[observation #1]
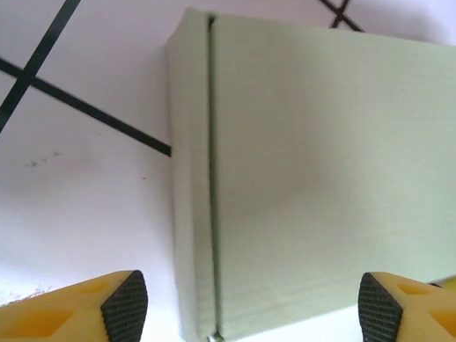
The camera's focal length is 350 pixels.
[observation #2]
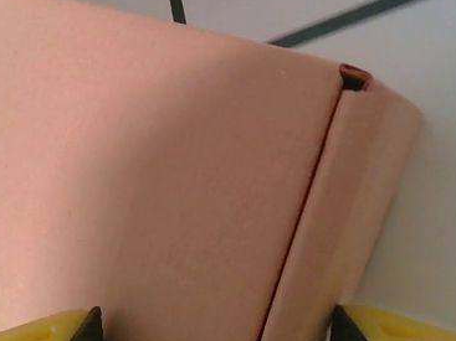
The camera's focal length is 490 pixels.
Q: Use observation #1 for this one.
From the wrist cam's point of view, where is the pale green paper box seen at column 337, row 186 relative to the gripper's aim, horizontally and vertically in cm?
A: Right: 3.2 cm and up: 0.7 cm
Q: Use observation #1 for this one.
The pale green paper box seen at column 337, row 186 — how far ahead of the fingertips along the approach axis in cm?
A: Approx. 4.2 cm
